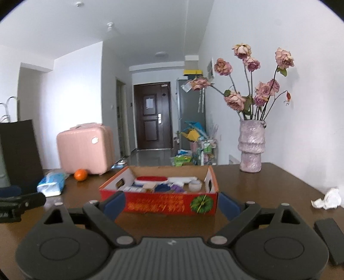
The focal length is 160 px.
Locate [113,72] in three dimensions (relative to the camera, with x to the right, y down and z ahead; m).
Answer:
(-1.369, -1.909, 3.171)

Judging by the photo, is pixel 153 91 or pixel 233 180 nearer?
pixel 233 180

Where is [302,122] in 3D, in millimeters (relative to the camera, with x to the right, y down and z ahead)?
(560, -142, 515)

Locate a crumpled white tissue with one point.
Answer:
(328, 199)

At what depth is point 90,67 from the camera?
2501 millimetres

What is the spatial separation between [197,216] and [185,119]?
297.6cm

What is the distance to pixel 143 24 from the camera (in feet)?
6.614

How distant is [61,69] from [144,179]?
3576 millimetres

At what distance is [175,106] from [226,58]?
11.262 ft

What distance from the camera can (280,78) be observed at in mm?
609

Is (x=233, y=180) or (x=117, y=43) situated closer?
(x=233, y=180)

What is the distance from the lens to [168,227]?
358mm

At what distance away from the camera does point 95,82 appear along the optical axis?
257.3cm

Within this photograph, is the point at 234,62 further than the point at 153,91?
No

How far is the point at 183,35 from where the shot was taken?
98.41 inches

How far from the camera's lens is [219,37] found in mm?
1515

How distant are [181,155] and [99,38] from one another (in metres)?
2.880

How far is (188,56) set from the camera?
3.417 metres
